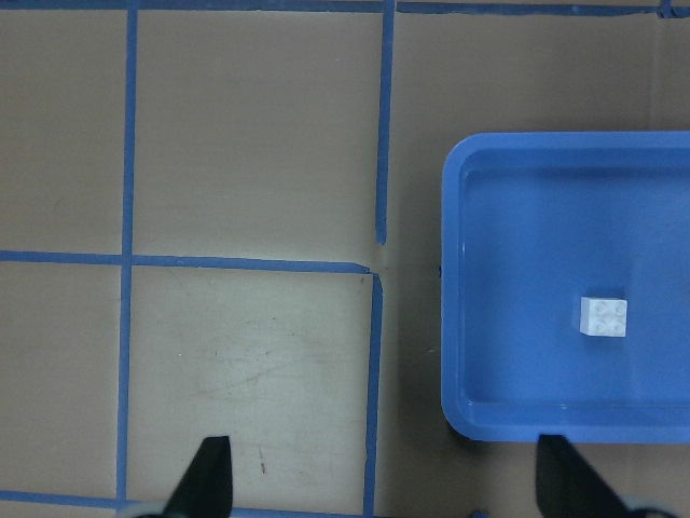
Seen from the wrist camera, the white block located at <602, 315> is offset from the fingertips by 21.0 cm right.
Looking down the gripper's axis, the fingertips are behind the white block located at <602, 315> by 27.4 cm.
